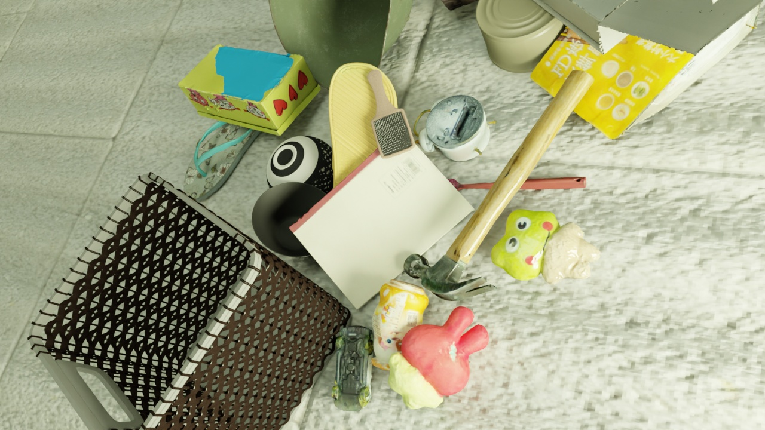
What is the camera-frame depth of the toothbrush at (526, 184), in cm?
71.9
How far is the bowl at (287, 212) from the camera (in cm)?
80.8
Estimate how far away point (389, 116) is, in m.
0.745
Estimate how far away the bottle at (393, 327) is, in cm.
68.4
